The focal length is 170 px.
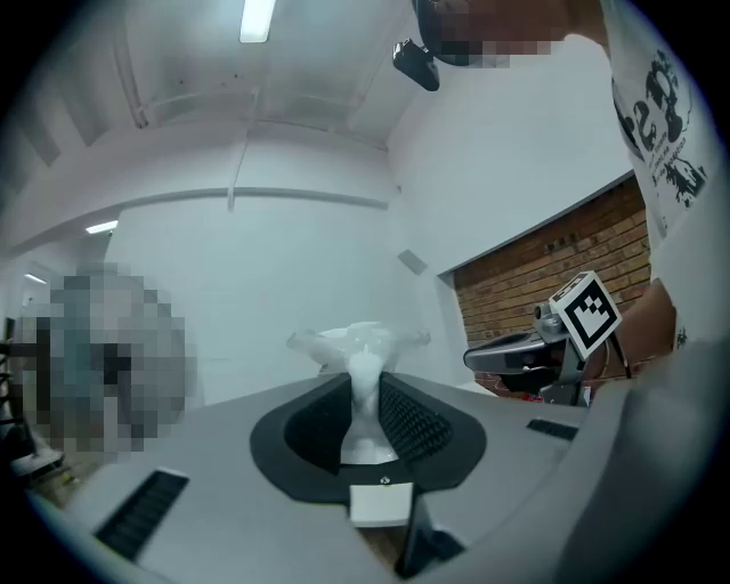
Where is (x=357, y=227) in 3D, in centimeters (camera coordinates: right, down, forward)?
(-6.8, -54.0, 144.9)

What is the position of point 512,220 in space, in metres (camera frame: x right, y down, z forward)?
(0.907, -0.424, 0.827)

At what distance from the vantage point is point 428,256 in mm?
1470

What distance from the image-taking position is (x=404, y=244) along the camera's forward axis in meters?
1.584

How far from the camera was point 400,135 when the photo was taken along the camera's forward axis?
5.441ft

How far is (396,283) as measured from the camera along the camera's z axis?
4.739ft

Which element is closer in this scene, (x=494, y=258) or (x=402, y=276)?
(x=494, y=258)

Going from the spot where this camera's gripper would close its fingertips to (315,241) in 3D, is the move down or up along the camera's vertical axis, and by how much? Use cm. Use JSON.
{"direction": "up", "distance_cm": 42.1}

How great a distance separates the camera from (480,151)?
0.910 meters

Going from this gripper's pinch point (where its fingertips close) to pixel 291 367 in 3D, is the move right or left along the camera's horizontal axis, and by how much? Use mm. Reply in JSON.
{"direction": "left", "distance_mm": 466}

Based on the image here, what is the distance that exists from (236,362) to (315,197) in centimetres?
138.2

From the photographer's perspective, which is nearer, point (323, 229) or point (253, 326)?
point (253, 326)

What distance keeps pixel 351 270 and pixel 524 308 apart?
1.275 meters

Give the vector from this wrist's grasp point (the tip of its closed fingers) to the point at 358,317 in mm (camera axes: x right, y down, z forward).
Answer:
(-56, 152, 1117)

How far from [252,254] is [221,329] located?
0.527 m

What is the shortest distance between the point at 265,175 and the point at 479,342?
2.285m

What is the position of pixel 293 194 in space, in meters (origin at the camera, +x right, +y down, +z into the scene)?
(-0.605, -0.802, 1.284)

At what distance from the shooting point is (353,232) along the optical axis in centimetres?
141.8

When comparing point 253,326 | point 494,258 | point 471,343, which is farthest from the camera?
point 471,343

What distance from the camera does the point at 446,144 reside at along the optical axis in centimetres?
115.4

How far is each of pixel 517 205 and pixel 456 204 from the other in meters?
0.477

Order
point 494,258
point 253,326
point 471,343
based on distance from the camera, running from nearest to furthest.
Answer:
point 253,326 → point 494,258 → point 471,343

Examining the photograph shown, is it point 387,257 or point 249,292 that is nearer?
point 249,292

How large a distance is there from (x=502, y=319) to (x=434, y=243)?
836mm

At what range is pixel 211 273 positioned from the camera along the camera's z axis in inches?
35.68

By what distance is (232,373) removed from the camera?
812 mm

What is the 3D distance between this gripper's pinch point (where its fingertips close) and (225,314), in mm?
1175
